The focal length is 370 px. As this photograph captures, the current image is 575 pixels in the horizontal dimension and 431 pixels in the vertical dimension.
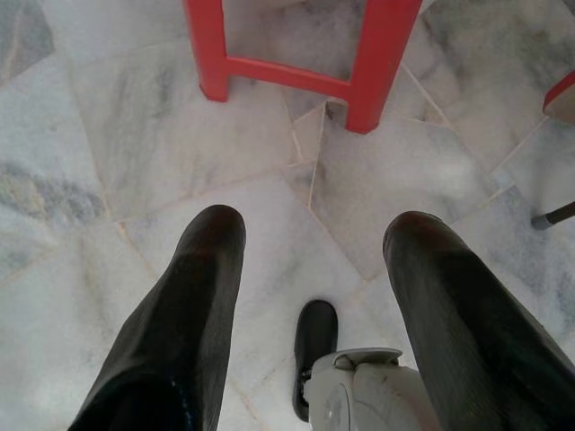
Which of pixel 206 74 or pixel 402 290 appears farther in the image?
pixel 206 74

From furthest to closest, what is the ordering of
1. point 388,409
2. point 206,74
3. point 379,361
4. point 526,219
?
point 526,219 > point 206,74 > point 379,361 > point 388,409

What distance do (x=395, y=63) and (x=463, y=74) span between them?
292mm

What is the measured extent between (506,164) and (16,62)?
3.116ft

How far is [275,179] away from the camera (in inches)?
26.12

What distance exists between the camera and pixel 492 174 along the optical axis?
2.208ft

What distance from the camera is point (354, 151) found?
2.209ft

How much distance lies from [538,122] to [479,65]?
0.510 ft

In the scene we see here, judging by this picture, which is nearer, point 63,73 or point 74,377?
point 74,377

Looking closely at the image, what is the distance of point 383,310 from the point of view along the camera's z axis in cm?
63.3

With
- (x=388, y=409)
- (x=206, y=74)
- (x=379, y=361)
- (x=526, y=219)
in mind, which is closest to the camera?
(x=388, y=409)

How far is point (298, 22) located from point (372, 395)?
679mm

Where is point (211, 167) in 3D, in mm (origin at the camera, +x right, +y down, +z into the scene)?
(-147, -87, 666)

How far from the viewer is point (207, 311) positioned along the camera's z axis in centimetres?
6.5

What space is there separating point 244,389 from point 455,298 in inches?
24.60

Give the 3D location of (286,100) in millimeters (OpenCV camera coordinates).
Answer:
(-11, -216, 685)

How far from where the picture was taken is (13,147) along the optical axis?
67.2cm

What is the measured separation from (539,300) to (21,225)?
3.079 ft

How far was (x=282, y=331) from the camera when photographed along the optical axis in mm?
628

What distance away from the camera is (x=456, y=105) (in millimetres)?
690

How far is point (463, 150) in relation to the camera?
678 mm

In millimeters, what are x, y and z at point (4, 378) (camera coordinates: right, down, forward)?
(-492, 278, 619)
